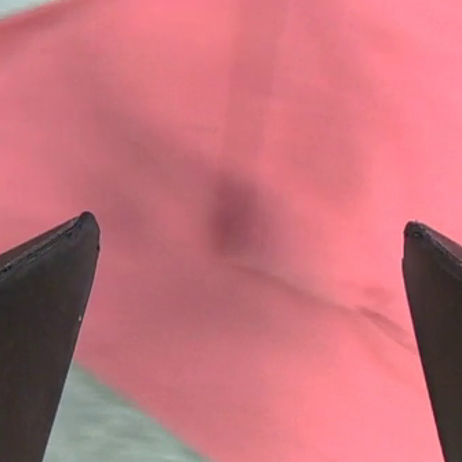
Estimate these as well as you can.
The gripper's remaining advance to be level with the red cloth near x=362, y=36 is 15cm.
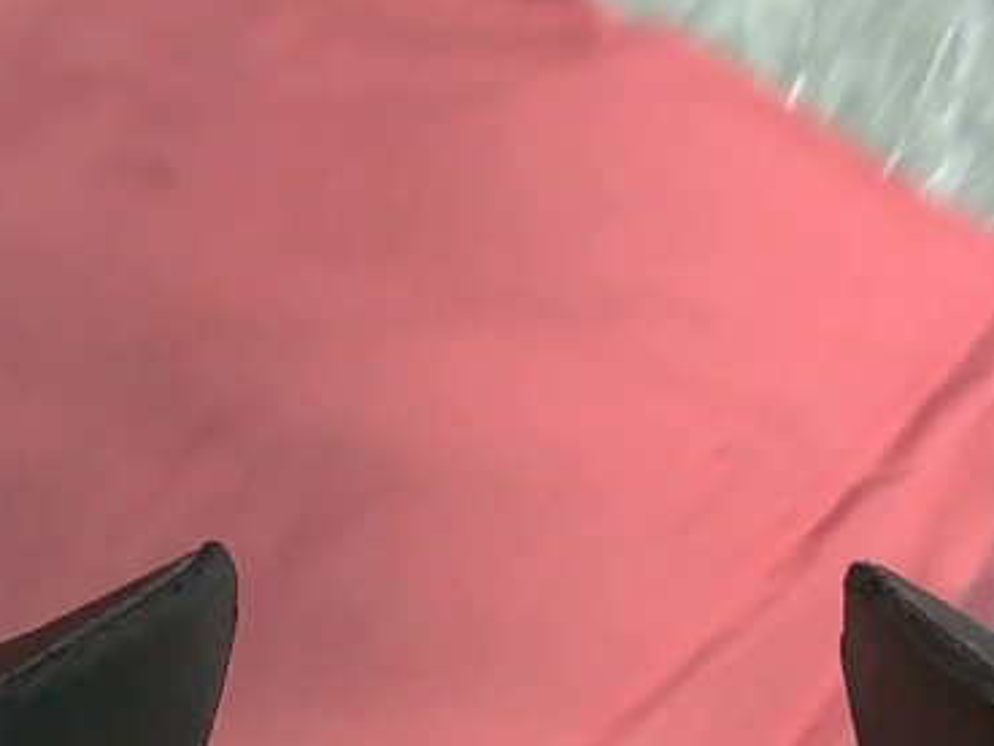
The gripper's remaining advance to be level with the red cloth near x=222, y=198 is 15cm.
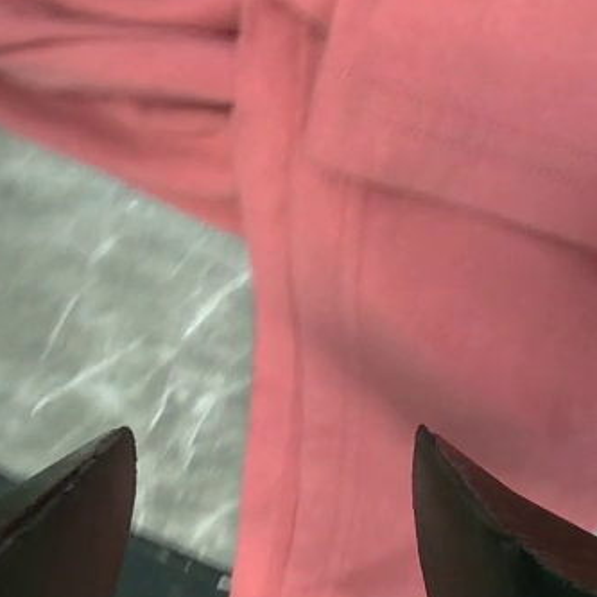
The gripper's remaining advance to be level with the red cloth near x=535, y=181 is 6cm.
